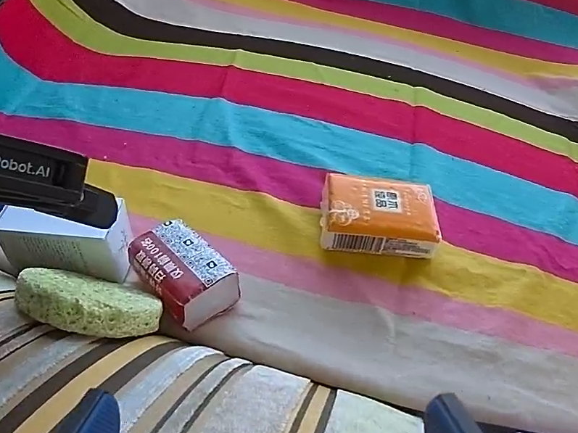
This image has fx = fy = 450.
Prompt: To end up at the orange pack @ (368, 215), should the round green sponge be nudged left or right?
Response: right

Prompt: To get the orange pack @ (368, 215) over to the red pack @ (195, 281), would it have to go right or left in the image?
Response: left

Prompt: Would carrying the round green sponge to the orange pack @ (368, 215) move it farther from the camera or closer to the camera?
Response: farther

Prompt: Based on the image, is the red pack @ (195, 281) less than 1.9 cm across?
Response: nope

